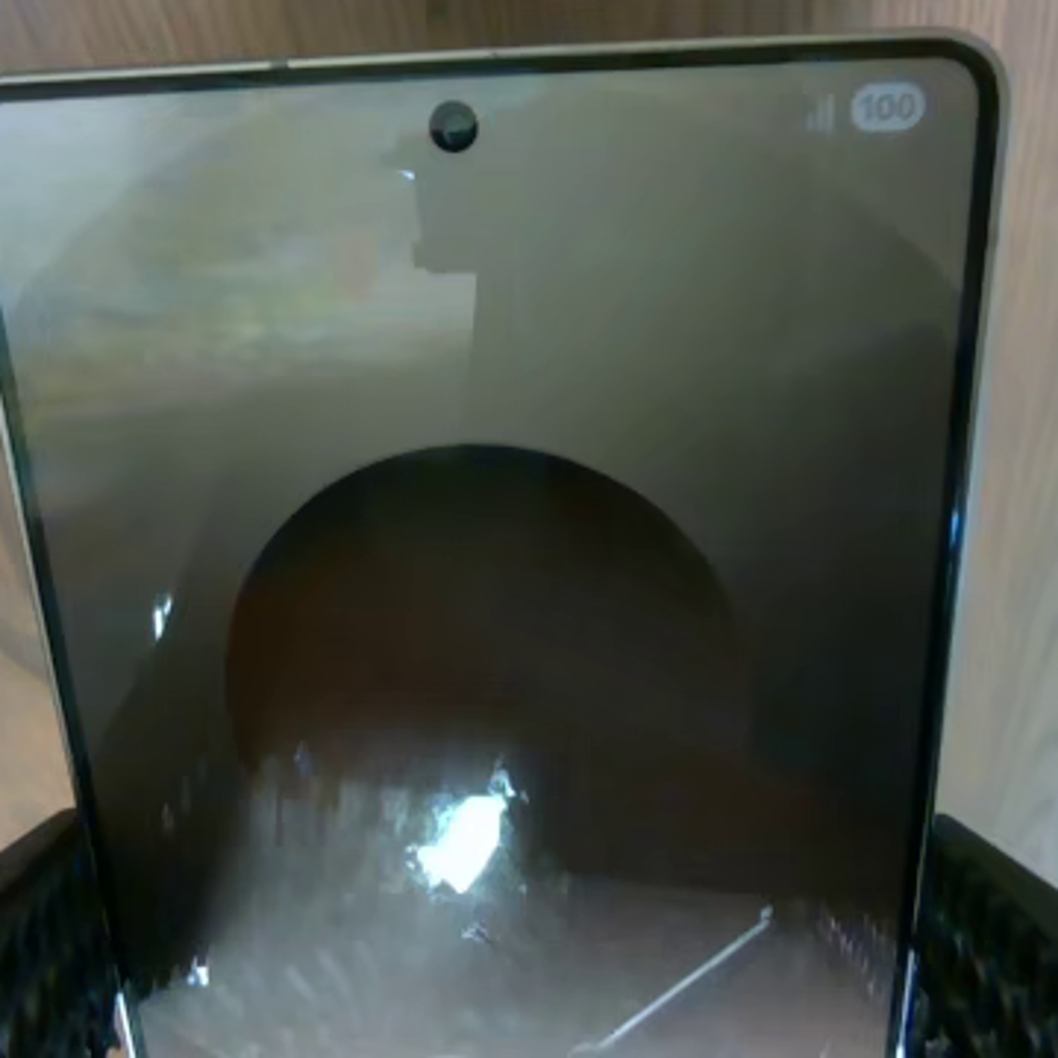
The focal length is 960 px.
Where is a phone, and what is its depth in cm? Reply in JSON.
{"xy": [483, 333], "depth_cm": 7.4}
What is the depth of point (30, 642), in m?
0.238
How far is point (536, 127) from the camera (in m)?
0.069
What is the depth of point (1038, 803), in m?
0.681
